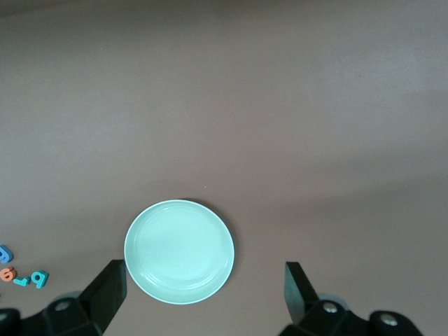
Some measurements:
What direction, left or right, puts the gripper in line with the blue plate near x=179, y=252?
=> left
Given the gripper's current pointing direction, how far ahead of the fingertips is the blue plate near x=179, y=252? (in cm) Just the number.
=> 33.2
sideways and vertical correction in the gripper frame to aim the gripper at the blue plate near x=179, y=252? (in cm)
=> 7.3 left, 13.6 down
